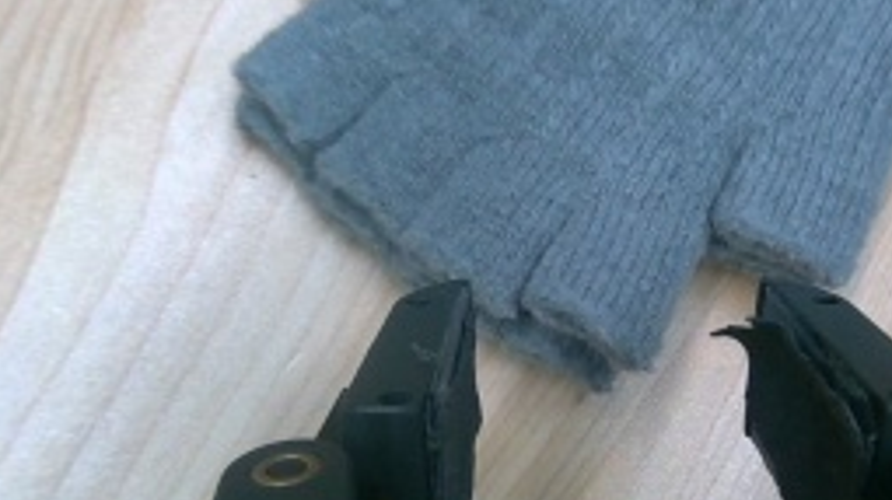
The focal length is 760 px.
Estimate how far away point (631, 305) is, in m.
0.144
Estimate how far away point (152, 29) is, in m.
0.154
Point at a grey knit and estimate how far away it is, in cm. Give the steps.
Pixel: (564, 110)
Endpoints: (288, 162), (886, 162)
Apparent span = 886 - 288 = 598 px
Actual span ≈ 12.1 cm
Distance = focal length × actual span / apparent span = 760 × 12.1 / 598 = 15.4 cm
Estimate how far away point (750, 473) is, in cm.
15.3
